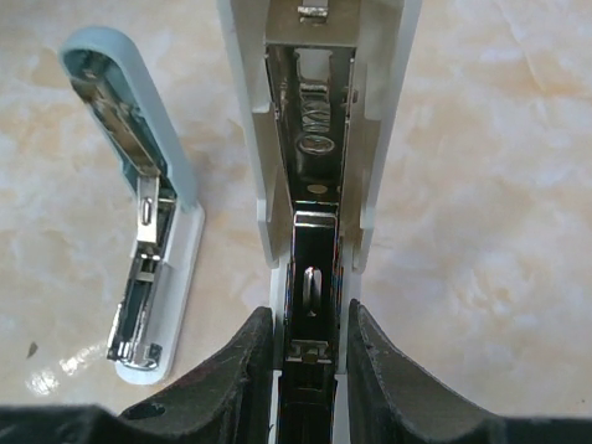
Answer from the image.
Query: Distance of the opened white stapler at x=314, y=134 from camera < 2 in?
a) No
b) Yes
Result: a) No
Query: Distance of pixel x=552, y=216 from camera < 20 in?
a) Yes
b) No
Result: a) Yes
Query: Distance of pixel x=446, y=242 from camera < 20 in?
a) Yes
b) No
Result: a) Yes
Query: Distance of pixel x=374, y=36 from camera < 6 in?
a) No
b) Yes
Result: b) Yes
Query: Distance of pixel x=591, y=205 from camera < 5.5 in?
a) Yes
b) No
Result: b) No
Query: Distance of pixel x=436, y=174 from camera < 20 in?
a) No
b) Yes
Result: b) Yes
